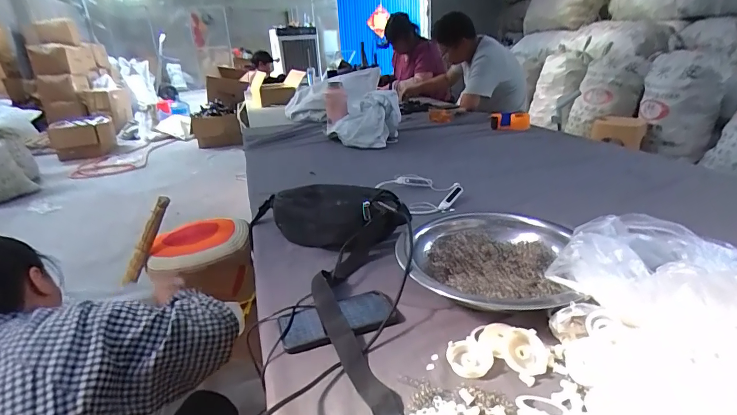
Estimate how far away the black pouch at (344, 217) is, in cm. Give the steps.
Edges: (274, 219), (404, 220)
True size parallel to the image plane ≈ 26.4 cm
Apparent size = √((404 - 274)² + (220 - 219)²) = 130 px
Focal length ≈ 410 px
Distance = focal length · true size / apparent size = 410 · 26.4 / 130 = 83.3 cm
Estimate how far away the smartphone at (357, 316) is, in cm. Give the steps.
Edges: (282, 344), (400, 312)
True size parallel to the image plane ≈ 17.6 cm
Apparent size = √((400 - 282)² + (344 - 312)²) = 122 px
Distance = focal length · true size / apparent size = 410 · 17.6 / 122 = 59.1 cm
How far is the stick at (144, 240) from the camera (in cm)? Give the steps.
Edges: (166, 196), (129, 283)
True size parallel to the image plane ≈ 28.7 cm
Apparent size = √((166 - 129)² + (283 - 196)²) = 95 px
Distance = focal length · true size / apparent size = 410 · 28.7 / 95 = 123.9 cm
